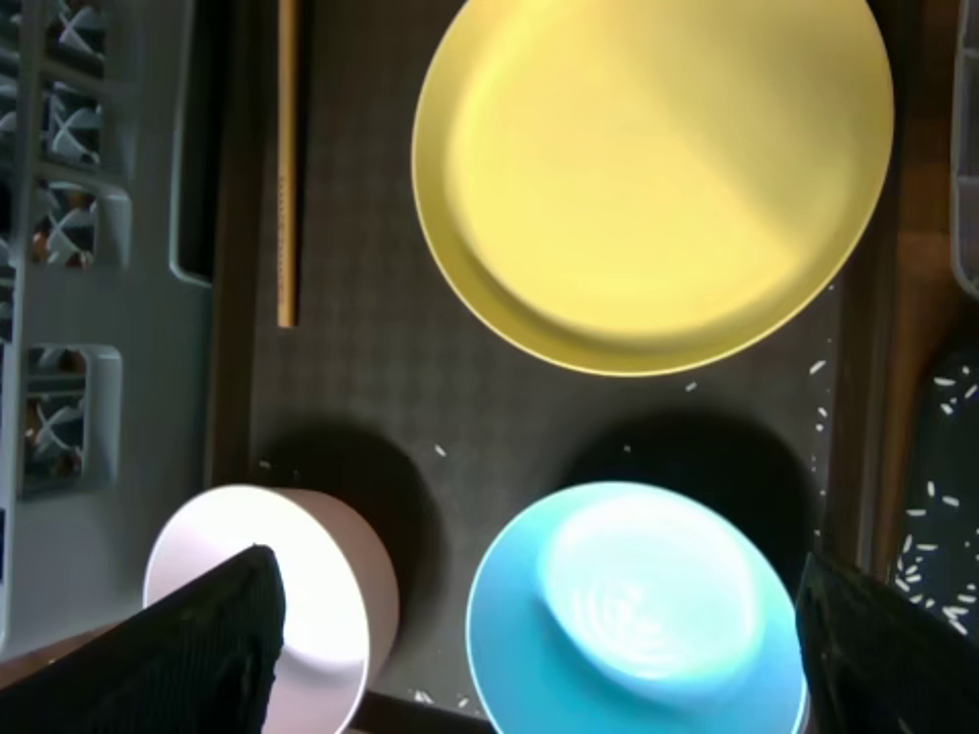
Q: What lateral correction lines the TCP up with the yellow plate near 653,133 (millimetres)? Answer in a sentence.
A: The horizontal offset in the image from the tool tip to the yellow plate near 653,133 is 48 millimetres right.
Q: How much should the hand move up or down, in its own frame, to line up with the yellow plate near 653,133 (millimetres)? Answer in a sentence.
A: The up/down offset of the yellow plate near 653,133 from the tool axis, in the end effector's frame, is 45 millimetres up.
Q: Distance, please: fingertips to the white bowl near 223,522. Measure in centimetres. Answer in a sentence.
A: The white bowl near 223,522 is located 25.4 centimetres from the end effector's fingertips.
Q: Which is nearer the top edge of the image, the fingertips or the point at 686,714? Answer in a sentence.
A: The fingertips are closer to the top edge than the point at 686,714.
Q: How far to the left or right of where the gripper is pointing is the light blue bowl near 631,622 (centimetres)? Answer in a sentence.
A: With respect to the gripper tips, the lateral displacement of the light blue bowl near 631,622 is 4.0 centimetres right.
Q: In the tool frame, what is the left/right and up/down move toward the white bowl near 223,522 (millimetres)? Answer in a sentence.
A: To center the white bowl near 223,522 on the tool axis, the gripper moves 143 millimetres left and 121 millimetres down.
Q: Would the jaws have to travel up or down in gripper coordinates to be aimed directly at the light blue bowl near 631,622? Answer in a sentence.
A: In gripper coordinates, the vertical direction toward the light blue bowl near 631,622 is down.
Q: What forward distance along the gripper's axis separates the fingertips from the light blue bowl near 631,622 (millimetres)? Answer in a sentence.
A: To be level with the light blue bowl near 631,622, the gripper must still advance 133 millimetres.
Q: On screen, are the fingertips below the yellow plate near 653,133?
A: Yes.
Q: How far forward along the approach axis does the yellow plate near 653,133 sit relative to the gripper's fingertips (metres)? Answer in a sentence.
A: In the pointing direction, the distance still to close between the jaws and the yellow plate near 653,133 is 0.214 metres.
